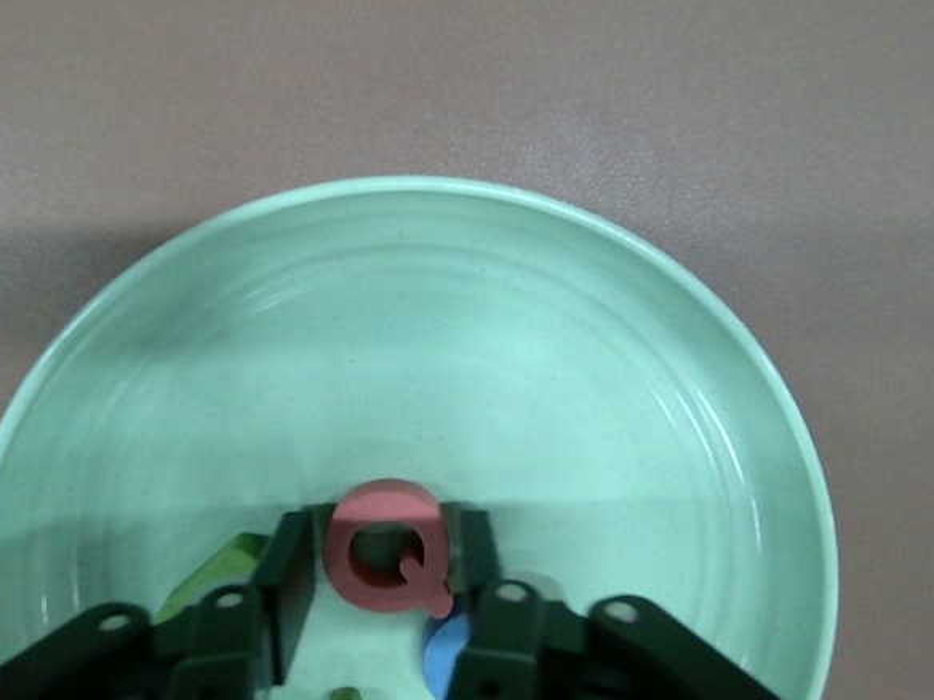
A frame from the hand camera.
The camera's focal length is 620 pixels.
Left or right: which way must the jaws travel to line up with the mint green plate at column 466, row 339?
right

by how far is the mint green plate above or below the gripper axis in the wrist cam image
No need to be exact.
6cm up

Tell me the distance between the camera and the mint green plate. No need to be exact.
16cm

